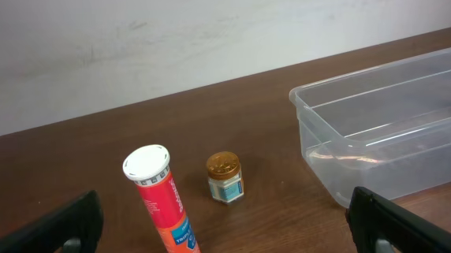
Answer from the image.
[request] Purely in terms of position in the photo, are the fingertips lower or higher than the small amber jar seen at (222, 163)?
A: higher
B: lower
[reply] B
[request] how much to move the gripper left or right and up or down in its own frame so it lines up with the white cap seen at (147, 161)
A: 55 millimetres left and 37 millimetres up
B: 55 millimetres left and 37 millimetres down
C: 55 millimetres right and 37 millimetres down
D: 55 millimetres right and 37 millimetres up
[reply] B
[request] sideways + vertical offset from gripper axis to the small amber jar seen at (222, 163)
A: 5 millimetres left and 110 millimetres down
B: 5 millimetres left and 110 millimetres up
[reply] A
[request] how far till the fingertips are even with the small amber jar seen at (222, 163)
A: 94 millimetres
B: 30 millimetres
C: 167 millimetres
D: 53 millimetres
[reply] C
